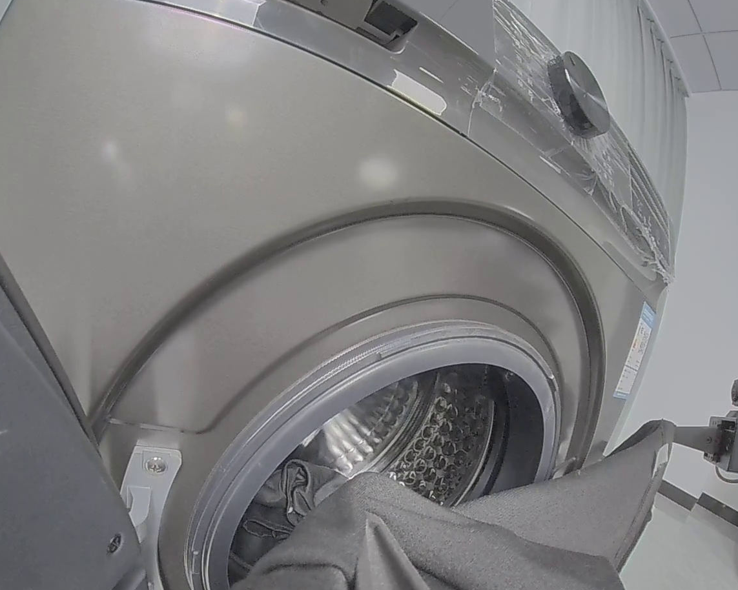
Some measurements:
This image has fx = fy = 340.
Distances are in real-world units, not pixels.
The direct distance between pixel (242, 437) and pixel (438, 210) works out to 149 mm.
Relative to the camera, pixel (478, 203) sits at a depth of 176 mm.
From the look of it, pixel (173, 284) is 115 mm from the camera.
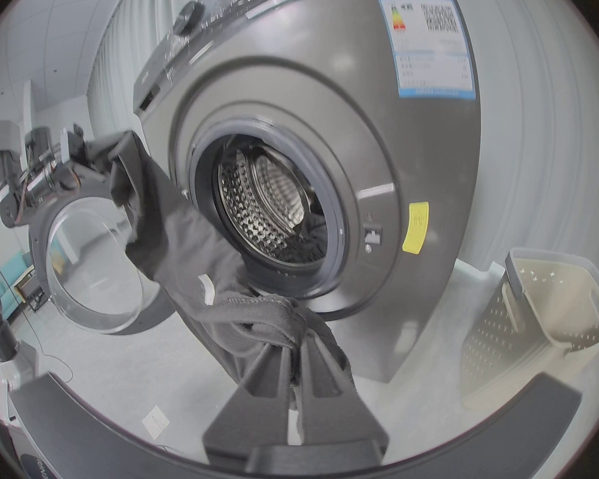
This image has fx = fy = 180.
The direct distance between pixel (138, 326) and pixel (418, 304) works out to 645 mm.
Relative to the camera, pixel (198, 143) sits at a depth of 246 mm.
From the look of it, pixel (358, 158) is 164 mm from the camera.
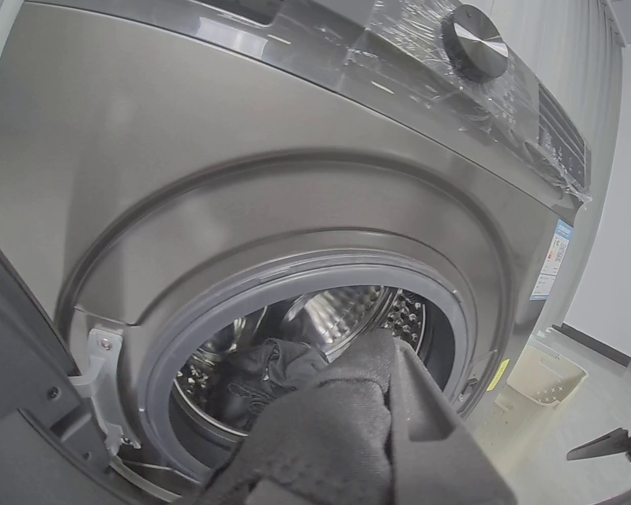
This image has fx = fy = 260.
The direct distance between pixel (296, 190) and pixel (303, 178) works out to 8 mm.
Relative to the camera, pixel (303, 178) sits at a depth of 155 mm.
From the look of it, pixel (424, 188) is 177 mm from the camera.
